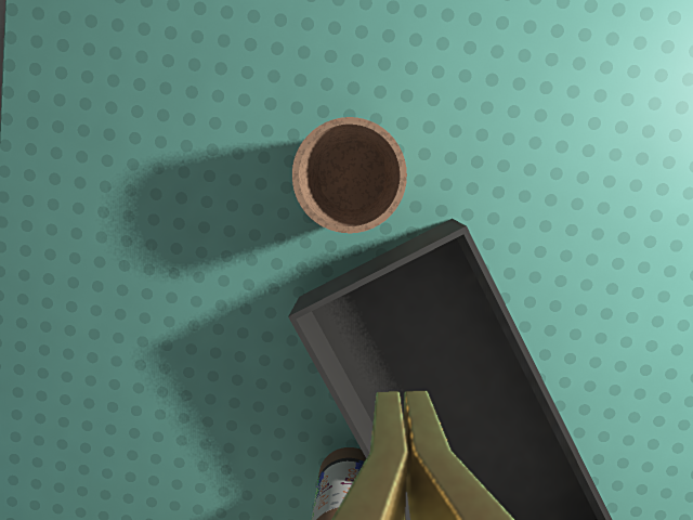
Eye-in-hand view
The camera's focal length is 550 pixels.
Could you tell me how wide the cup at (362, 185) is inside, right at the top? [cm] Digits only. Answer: 6
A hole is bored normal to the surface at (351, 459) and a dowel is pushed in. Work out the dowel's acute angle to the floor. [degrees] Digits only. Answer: 1
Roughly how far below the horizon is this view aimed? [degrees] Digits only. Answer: 81
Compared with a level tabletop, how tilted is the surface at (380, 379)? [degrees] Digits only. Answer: 0
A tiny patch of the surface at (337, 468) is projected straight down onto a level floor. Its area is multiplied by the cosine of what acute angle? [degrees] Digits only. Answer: 90
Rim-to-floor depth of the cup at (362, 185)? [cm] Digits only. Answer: 6
